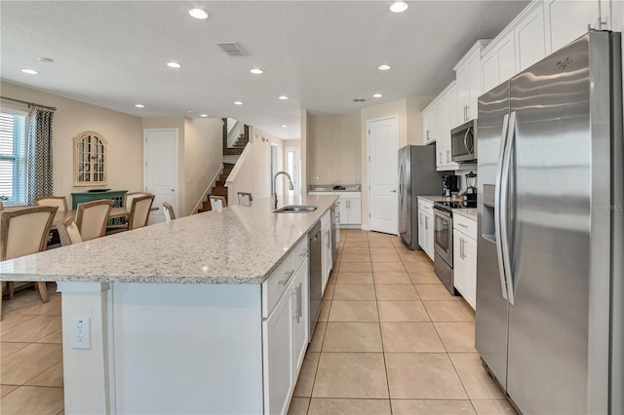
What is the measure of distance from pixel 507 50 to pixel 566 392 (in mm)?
2567

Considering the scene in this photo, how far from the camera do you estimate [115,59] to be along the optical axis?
4.16 m

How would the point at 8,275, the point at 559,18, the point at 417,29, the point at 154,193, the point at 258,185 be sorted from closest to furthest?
the point at 8,275, the point at 559,18, the point at 417,29, the point at 154,193, the point at 258,185

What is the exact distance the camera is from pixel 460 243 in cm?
299

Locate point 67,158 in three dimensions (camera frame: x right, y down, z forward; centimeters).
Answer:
(-436, -88, 594)

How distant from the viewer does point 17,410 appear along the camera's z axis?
1.72m

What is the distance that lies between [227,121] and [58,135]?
6.32 metres

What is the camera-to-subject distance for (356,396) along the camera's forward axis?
1.79 meters

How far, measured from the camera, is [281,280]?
137cm

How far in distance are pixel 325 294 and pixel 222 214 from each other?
51.7 inches

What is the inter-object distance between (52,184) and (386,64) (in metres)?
5.63

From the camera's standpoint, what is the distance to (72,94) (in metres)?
5.75

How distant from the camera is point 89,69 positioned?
4504 mm

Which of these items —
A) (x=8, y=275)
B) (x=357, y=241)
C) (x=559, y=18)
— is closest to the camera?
(x=8, y=275)

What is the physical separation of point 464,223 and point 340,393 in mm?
1791

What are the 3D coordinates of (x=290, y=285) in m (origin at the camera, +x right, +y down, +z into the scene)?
(-0.10, 0.37, 1.57)

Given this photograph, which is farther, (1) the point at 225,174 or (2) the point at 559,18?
(1) the point at 225,174

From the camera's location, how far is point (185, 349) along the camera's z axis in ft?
3.86

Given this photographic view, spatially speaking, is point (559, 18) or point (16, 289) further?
point (16, 289)

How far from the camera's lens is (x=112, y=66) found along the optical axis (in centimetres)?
439

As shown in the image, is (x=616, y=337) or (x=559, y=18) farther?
(x=559, y=18)

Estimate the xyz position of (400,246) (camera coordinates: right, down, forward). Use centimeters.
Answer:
(149, 67, 562)

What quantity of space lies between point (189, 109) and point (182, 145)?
112 centimetres
